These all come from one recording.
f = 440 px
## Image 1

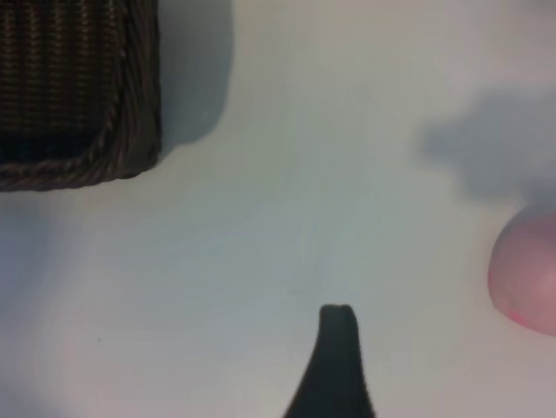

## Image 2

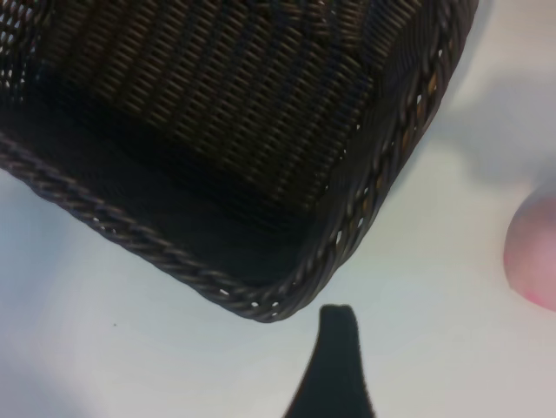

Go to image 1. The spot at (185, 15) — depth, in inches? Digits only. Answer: 13.5
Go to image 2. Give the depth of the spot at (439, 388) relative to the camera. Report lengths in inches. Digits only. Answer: 11.7
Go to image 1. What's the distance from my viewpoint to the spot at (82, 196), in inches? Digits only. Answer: 13.7
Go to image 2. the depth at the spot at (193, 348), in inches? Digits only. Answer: 13.0
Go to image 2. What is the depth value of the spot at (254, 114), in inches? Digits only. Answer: 12.5
